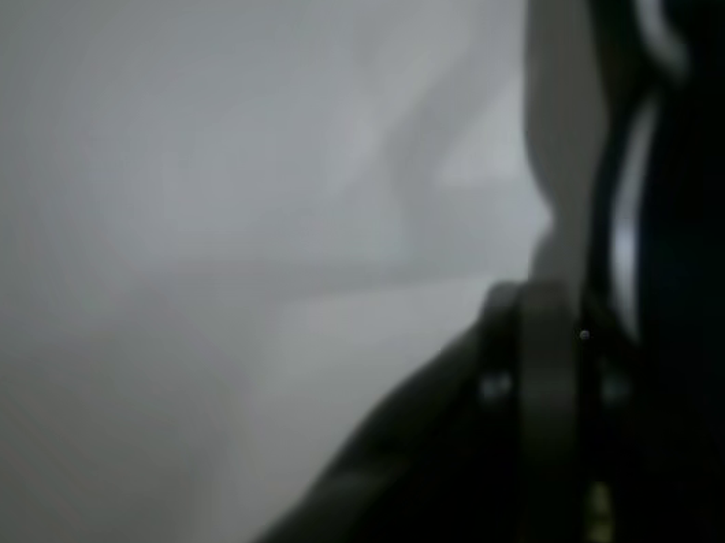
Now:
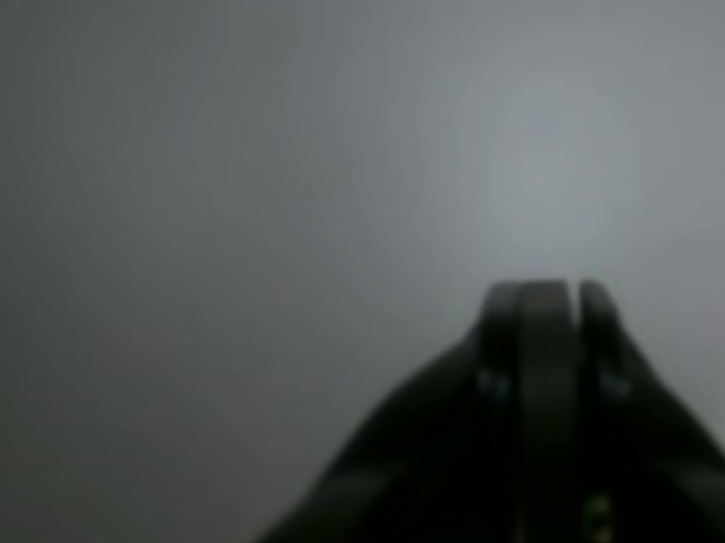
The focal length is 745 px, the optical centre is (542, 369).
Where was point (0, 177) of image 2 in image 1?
out of view
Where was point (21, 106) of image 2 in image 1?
out of view
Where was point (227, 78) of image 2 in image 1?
out of view
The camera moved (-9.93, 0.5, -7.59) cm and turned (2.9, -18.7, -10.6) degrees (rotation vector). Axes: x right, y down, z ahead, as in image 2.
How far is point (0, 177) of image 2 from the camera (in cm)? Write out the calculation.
Match in image 1: out of view, so can't triangulate
Depth ~ 24.8 cm
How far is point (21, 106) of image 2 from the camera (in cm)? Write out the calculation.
Match in image 1: out of view, so can't triangulate
Depth ~ 25.1 cm
